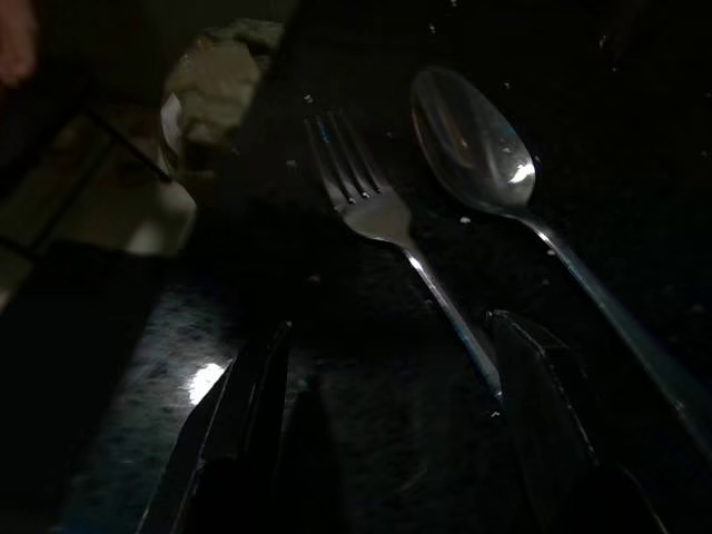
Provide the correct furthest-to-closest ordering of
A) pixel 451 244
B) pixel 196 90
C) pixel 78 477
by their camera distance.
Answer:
1. pixel 196 90
2. pixel 451 244
3. pixel 78 477

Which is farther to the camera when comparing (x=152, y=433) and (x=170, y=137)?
(x=170, y=137)

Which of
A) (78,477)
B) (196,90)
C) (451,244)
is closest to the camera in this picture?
(78,477)

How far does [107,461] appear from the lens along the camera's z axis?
108 mm

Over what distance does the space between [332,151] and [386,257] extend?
0.230ft

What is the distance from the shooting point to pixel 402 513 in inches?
3.83

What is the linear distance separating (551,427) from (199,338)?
0.316 ft

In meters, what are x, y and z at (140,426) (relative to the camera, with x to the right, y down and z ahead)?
(-0.055, 0.043, 0.114)

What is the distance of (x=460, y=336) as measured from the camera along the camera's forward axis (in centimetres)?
12.3

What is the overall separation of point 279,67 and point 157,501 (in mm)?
232

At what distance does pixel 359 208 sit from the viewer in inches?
6.49

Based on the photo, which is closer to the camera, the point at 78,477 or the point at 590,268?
the point at 78,477

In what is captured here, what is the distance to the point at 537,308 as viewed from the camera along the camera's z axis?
0.13m

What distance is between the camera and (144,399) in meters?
0.12

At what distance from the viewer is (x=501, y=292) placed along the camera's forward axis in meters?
0.13

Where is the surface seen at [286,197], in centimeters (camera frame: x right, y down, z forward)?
(-2.7, -2.4, 17.4)

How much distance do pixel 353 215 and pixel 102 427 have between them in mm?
101

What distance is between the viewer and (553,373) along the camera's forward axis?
7.8 centimetres

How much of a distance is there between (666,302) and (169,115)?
30.68 inches

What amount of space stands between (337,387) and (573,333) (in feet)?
0.25

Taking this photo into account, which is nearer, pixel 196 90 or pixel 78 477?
pixel 78 477

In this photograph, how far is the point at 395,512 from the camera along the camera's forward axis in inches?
3.83

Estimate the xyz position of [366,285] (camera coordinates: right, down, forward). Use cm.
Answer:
(0.3, 0.8, 13.4)
